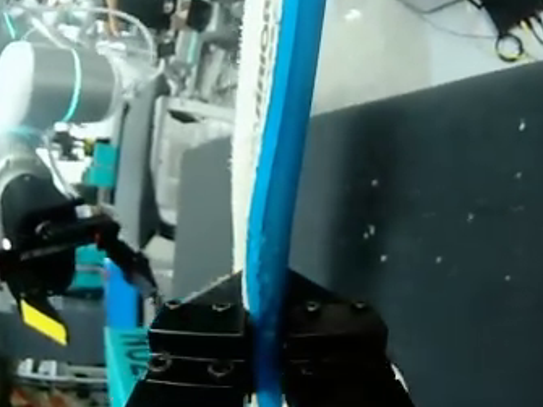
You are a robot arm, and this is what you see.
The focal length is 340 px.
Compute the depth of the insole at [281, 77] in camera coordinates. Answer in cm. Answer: Around 6.7cm
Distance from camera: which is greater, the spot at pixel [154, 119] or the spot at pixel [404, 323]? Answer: The spot at pixel [154, 119]
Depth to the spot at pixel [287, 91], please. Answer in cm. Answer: Around 6.8cm
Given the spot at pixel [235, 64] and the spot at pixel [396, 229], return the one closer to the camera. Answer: The spot at pixel [396, 229]
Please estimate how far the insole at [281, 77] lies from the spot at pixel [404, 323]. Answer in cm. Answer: Around 21.7cm
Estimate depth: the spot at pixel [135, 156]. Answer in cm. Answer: Around 146.2cm
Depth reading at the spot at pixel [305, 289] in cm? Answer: Around 9.9cm
